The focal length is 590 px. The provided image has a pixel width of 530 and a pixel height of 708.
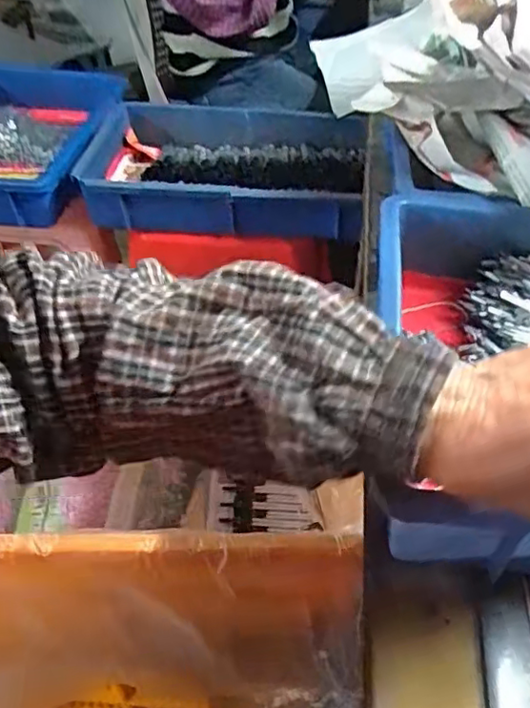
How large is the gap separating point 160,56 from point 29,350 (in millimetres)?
1228

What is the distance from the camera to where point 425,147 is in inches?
19.24

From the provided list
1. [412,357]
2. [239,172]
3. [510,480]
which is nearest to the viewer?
[510,480]

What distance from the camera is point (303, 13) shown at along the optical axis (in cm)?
126.4

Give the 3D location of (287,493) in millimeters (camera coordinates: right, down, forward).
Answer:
(29, 181, 746)

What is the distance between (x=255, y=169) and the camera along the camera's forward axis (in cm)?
98.4

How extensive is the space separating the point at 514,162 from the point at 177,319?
0.329 m

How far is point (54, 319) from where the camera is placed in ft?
0.888

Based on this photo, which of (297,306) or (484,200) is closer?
(297,306)

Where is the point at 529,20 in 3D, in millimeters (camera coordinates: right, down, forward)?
(203, -249, 479)

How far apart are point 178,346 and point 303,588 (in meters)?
0.329

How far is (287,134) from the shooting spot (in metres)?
1.022

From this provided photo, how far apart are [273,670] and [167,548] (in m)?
0.217

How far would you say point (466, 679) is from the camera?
10.16 inches

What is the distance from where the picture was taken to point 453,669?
262mm

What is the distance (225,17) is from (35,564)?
939mm

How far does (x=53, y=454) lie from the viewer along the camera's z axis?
29.8 centimetres

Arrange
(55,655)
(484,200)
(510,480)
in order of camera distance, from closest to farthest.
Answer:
(510,480), (484,200), (55,655)

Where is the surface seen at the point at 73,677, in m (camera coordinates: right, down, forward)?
(-0.201, 0.340, 0.601)

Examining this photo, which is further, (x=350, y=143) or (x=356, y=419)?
(x=350, y=143)

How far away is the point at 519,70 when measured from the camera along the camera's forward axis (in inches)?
16.24

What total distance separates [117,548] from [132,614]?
0.341ft

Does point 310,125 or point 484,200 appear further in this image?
point 310,125
